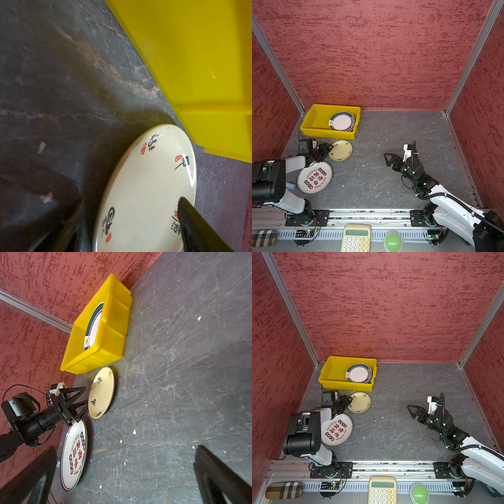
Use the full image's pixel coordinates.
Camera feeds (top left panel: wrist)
Question: Say whether the cream plate at (145, 185) is less than 6.7 centimeters from the pincer tips.
Answer: Yep

Question: Say whether the yellow plastic bin at (215, 65) is less than 5 centimeters from the pincer tips.
Answer: Nope

